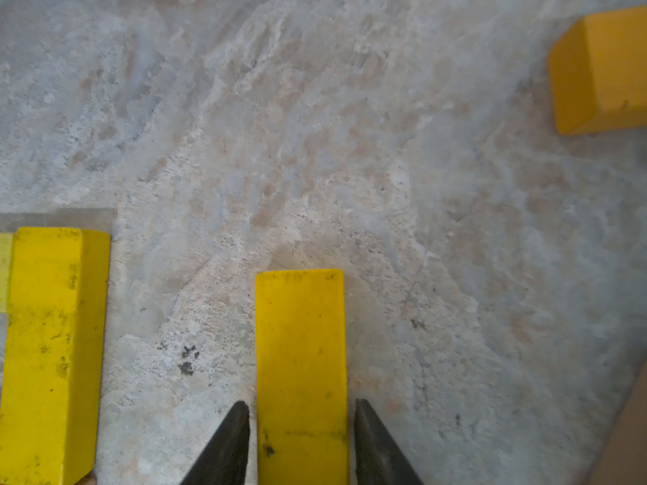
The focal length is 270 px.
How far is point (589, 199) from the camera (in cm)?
9.6
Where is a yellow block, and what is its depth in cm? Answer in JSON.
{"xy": [299, 298], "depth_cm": 8.9}
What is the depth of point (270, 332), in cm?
8.9
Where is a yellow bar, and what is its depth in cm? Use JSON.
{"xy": [49, 410], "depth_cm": 10.1}
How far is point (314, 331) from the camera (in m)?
0.088
